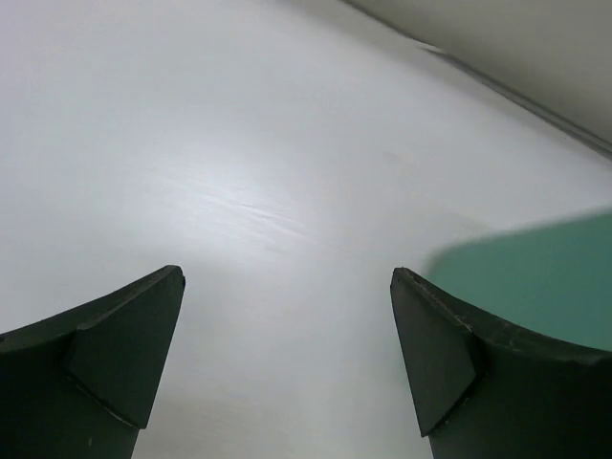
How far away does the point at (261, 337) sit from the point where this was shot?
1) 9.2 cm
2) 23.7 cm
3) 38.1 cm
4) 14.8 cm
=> 3)
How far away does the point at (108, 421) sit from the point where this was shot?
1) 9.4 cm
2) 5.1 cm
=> 1)
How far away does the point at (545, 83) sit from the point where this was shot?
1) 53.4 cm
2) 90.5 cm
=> 1)
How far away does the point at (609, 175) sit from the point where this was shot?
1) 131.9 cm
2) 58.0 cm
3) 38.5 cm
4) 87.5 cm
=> 2)
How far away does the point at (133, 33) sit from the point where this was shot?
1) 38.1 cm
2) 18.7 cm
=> 1)
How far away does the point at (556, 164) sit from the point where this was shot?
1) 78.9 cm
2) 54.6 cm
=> 2)
